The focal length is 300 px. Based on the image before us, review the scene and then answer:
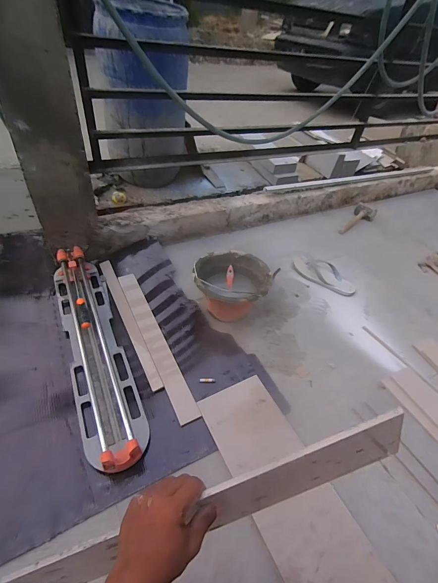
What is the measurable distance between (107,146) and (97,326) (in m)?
1.469

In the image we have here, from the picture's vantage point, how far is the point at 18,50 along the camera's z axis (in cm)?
73.3

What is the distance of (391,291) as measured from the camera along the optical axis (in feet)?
4.033

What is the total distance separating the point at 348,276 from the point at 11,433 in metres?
1.257

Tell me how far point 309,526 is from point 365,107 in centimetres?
165.5

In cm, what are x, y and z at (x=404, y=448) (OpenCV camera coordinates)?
(47.4, 40.0, 75.8)

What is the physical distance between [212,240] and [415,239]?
40.67 inches

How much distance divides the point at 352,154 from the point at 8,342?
8.804 feet

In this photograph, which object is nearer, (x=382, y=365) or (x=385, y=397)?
(x=385, y=397)

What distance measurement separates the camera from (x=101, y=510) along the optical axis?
61.7cm

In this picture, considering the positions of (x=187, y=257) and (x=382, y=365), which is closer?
(x=382, y=365)

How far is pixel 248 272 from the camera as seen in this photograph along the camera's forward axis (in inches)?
41.67

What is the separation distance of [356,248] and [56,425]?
4.454 feet

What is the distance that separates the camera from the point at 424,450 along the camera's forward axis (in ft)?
2.458

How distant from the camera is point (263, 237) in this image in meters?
1.414

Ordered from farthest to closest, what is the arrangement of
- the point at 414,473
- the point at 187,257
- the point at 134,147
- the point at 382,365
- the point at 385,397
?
1. the point at 134,147
2. the point at 187,257
3. the point at 382,365
4. the point at 385,397
5. the point at 414,473

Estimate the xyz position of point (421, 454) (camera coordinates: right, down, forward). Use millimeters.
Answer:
(508, 410, 746)

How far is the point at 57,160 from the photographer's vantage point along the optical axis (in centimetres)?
91.2

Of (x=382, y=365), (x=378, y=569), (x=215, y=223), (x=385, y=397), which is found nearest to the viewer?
(x=378, y=569)

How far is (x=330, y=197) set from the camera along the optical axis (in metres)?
1.639

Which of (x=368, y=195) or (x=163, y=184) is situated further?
(x=163, y=184)

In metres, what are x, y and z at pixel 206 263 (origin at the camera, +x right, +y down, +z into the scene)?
(-0.042, -0.094, 0.999)

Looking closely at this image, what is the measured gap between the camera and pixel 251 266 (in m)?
1.053
